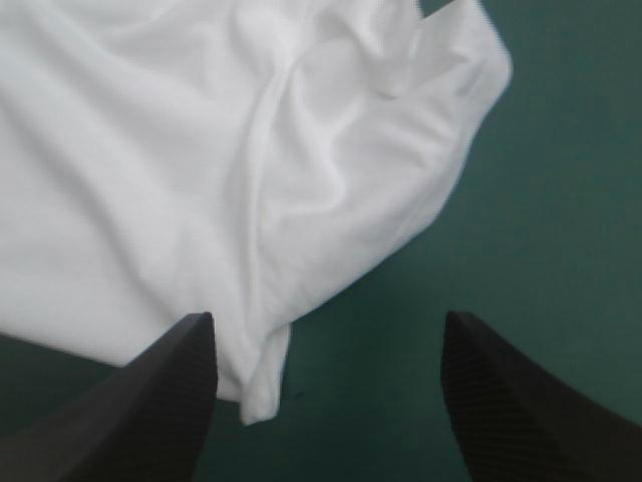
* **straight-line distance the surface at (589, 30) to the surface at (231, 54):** 20.4 cm.
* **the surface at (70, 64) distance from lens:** 29.5 cm.
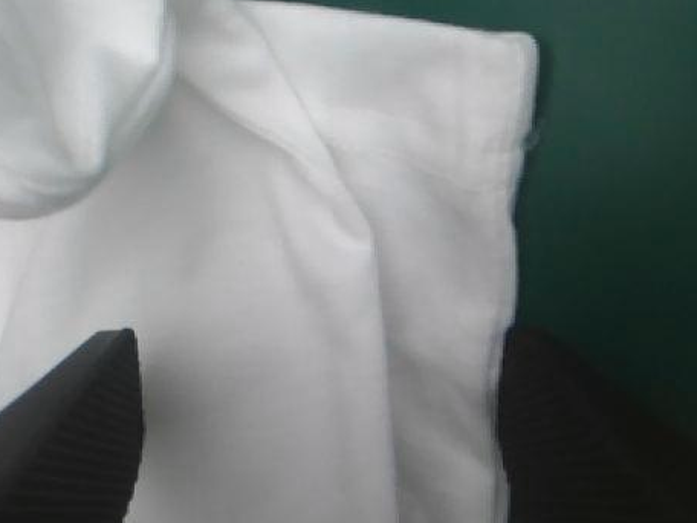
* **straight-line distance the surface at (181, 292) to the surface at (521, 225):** 6.7 cm.
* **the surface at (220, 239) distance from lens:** 14.3 cm.
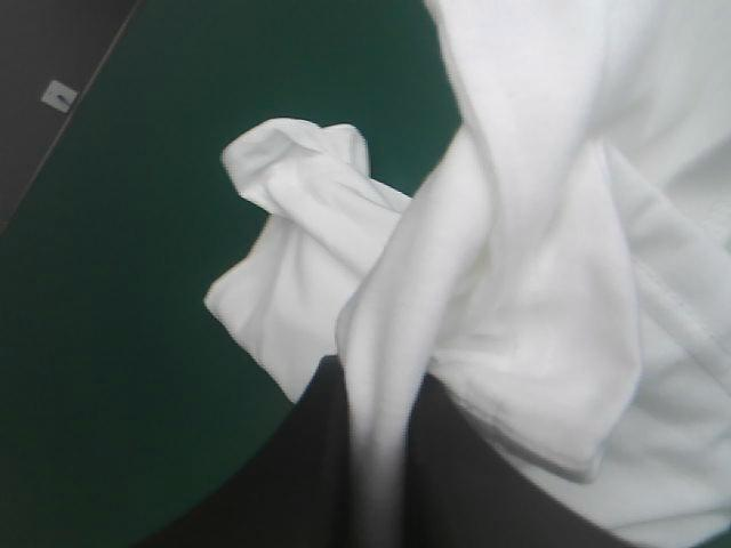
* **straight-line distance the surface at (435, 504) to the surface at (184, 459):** 34.5 cm.
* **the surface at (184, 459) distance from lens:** 37.1 cm.
